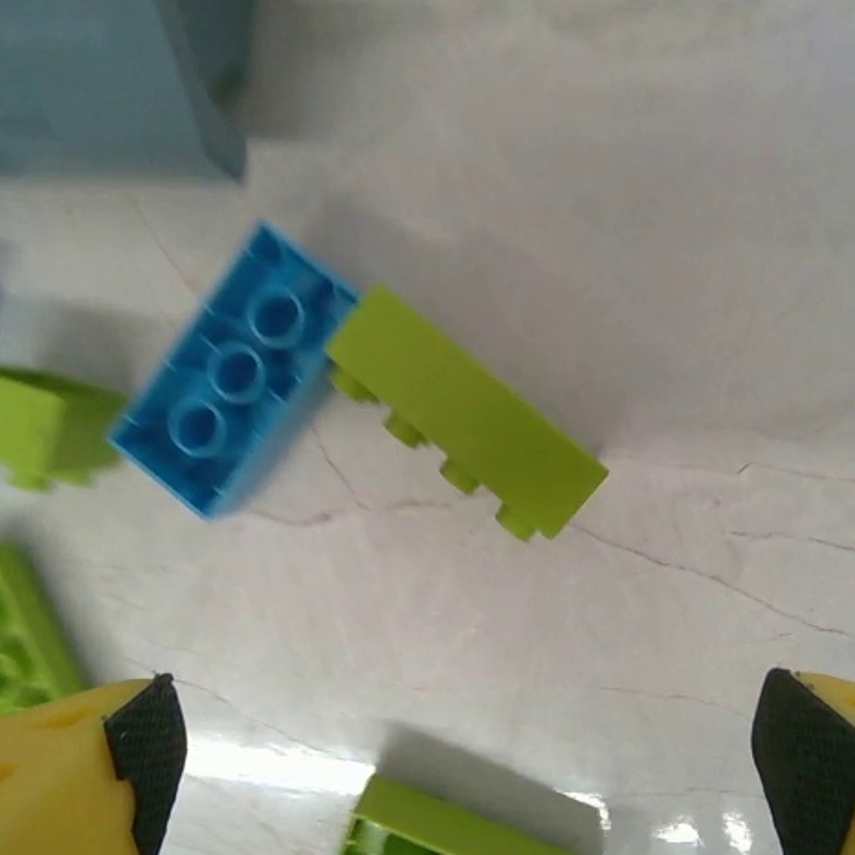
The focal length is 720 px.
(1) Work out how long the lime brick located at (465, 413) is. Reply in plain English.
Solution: Estimated 6.2 centimetres.
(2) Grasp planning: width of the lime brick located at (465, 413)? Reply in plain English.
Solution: Something like 1.9 centimetres.
